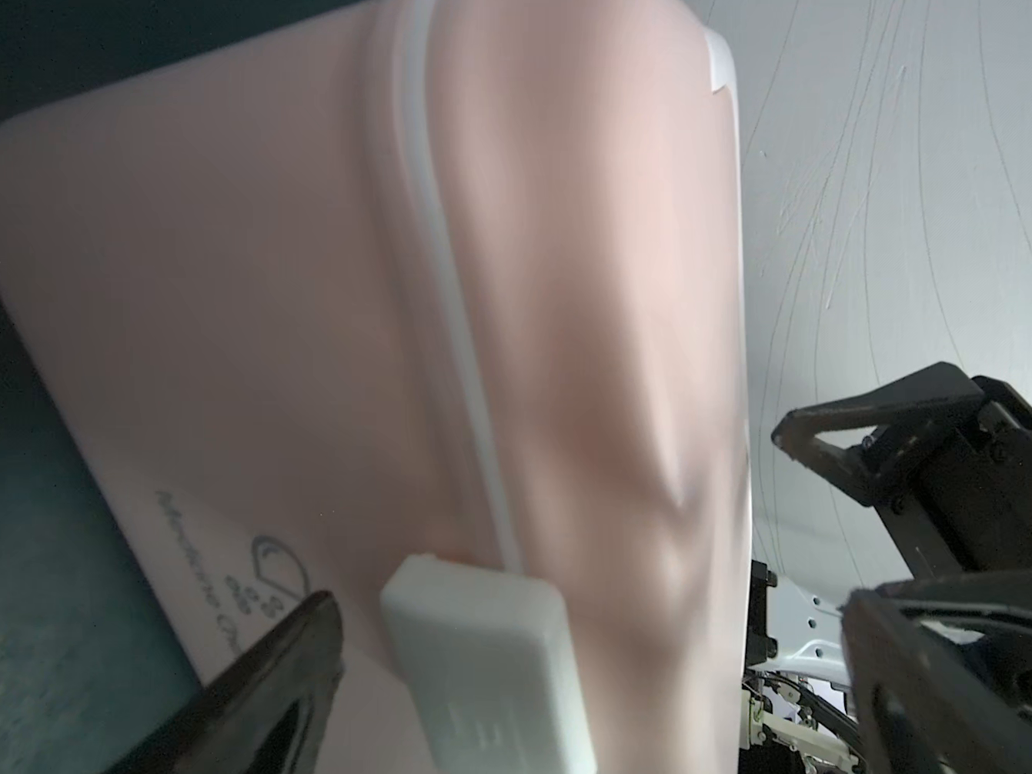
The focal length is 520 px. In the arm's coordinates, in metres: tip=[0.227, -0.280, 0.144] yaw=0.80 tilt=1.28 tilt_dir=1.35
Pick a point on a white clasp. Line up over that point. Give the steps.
White clasp: pixel (490, 626)
Where the gripper would land: (246, 565)
Offset right in the image ≈ -0.013 m (as if seen from straight overhead; perspective puts the point's pixel right of the landing spot)
Offset up in the image ≈ 0.004 m
Image right, in the arm's axes = (cos(yaw), sin(yaw)) = (cos(0.80), sin(0.80)) = (0.697, 0.717)
Image up, in the arm's axes = (-sin(yaw), cos(yaw)) = (-0.717, 0.697)
Move = offset right * image right + offset up * image up = -0.013 * (0.697, 0.717) + 0.004 * (-0.717, 0.697) = (-0.012, -0.007) m
New position = tip + move = (0.227, -0.280) + (-0.012, -0.007) = (0.215, -0.287) m
Distance to move = sqrt((-0.012)^2 + (-0.007)^2) = 0.014 m
Lined up before moving (within 0.02 m)? 0.014 < 0.02, so yes
